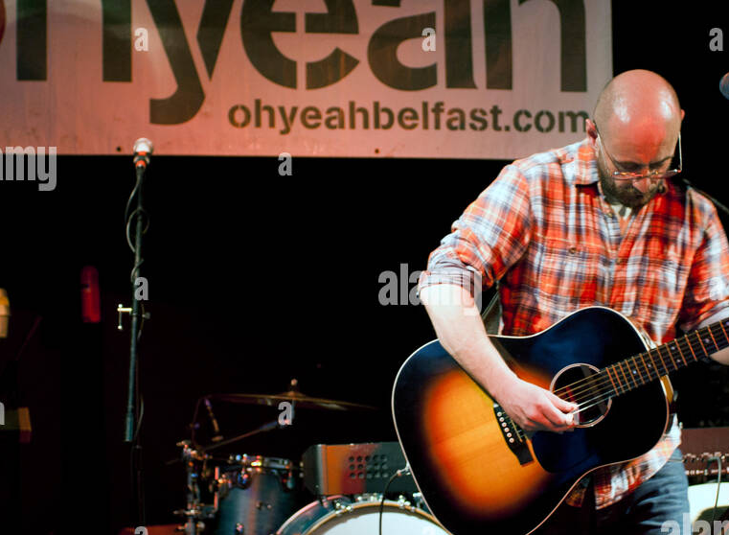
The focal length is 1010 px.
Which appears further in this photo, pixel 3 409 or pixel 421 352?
pixel 3 409

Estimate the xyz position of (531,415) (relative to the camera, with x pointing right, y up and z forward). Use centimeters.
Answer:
(43, -38, 257)

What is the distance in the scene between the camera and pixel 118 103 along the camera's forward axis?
4.23 meters

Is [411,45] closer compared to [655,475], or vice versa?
[655,475]

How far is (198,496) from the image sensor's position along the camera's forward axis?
15.6 feet

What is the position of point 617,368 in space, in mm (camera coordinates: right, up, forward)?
(683, -272, 2678)

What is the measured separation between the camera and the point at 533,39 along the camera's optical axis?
431 centimetres

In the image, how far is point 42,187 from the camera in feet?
18.0

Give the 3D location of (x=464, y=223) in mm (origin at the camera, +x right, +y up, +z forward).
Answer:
(276, 120, 2791)

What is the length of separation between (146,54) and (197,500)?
2024mm

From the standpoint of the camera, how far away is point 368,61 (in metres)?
4.28

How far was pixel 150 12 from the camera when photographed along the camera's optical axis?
167 inches

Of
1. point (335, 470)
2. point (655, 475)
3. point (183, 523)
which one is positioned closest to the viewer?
point (655, 475)

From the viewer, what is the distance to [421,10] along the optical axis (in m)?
4.30

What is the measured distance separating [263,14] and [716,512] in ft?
9.00

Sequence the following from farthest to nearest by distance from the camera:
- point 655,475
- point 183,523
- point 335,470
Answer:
point 183,523
point 335,470
point 655,475

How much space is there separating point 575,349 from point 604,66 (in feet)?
6.43

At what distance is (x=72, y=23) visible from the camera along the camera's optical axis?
421 cm

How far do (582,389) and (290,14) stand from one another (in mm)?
2277

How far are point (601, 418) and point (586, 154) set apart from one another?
75 cm

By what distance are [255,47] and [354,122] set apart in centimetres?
51

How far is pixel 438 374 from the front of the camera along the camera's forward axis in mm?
2983
